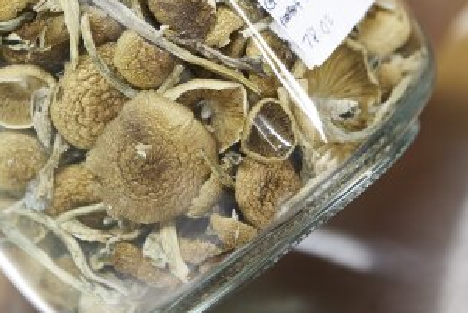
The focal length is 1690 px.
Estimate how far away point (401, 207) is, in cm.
48.7
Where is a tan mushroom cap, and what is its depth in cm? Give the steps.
Position in the image: (151, 159)
Endpoints: (122, 217), (181, 105)
Span in pixels = √((181 − 122)² + (217 − 105)²) = 127 px
True span ≈ 2.8 cm
Distance from the camera = focal length × true span ÷ span in pixels = 1690 × 2.8 ÷ 127 = 37.3 cm
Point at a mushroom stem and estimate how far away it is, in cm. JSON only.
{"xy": [151, 31], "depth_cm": 37.7}
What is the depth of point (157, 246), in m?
0.386
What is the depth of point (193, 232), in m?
0.384
